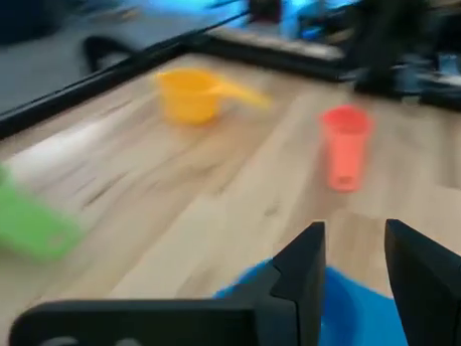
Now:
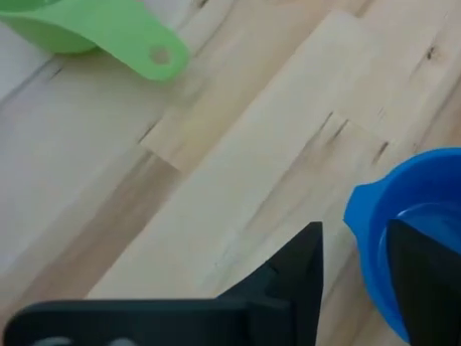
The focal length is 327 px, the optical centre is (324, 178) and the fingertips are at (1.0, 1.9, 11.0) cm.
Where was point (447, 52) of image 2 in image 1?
[284, 209]
